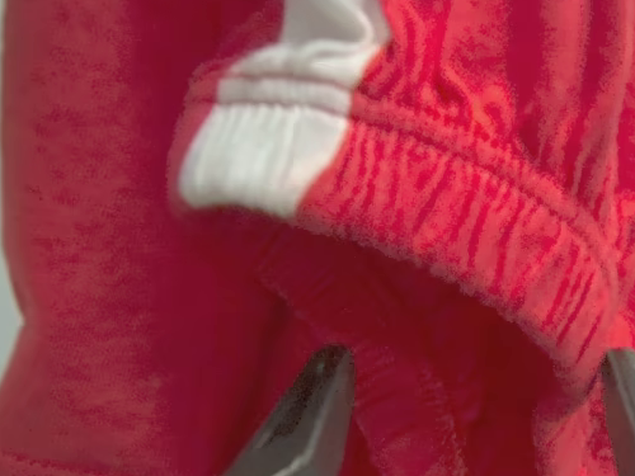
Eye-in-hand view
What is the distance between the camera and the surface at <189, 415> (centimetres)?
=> About 11.7cm.
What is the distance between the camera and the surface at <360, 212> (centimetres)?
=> About 8.3cm.
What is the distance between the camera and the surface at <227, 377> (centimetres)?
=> About 12.0cm.
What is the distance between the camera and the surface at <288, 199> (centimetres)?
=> About 8.4cm.
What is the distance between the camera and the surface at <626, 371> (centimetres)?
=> About 8.8cm.
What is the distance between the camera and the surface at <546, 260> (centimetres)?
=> About 8.6cm.
